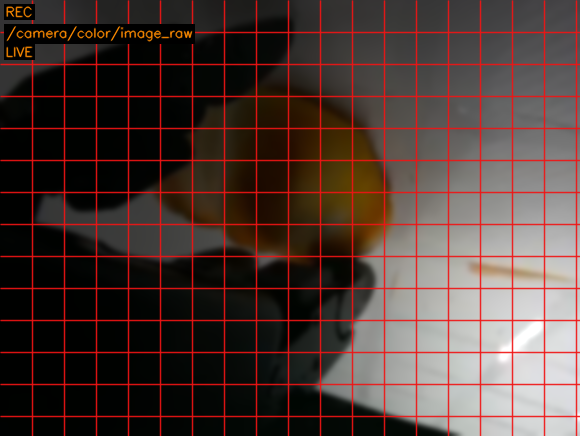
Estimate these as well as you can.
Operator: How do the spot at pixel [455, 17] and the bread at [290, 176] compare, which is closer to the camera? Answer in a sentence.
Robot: Comparing the spot at pixel [455, 17] and the bread at [290, 176], the smaller distance from the camera belongs to the spot at pixel [455, 17].
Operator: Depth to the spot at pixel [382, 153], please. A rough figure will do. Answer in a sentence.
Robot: The camera's distance to the spot at pixel [382, 153] comes out to 16cm.
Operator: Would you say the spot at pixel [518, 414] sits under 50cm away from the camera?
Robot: Yes.
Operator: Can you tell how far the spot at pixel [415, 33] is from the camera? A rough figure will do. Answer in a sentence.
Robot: Along the camera's viewing axis, the spot at pixel [415, 33] is 12cm out.
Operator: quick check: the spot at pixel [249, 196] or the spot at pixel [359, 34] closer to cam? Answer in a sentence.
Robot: When the spot at pixel [249, 196] and the spot at pixel [359, 34] are compared by distance to the camera, the closer is the spot at pixel [359, 34].
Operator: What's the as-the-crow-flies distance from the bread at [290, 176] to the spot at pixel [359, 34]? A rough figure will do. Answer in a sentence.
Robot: The estimated distance from the spot at pixel [359, 34] to the bread at [290, 176] is 5cm.
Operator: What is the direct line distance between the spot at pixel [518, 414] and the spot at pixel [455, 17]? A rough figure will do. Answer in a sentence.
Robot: Measured point to point, the spot at pixel [518, 414] and the spot at pixel [455, 17] are 34cm apart.
